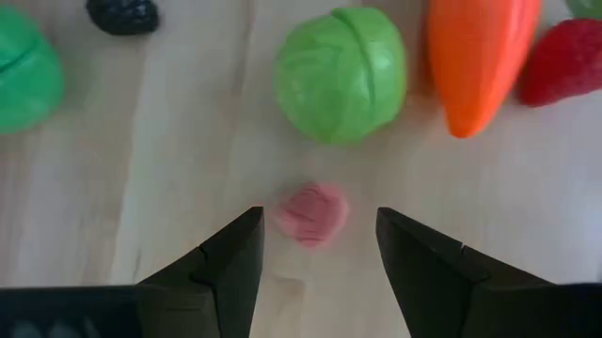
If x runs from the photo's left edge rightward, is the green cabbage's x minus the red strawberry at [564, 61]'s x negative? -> yes
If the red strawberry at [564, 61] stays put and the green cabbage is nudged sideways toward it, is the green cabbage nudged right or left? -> right
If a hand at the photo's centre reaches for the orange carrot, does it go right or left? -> right
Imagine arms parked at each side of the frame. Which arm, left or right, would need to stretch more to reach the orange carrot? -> left
